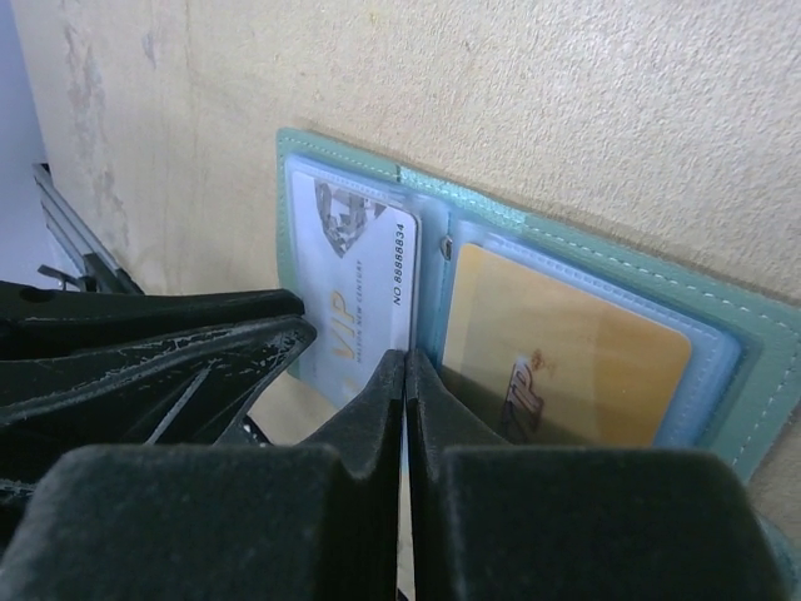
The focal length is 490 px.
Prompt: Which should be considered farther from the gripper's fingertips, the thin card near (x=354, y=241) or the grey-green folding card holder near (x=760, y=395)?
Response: grey-green folding card holder

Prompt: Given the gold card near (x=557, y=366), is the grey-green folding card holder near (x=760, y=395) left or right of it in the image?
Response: right

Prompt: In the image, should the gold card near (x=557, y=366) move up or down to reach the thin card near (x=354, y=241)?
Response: up

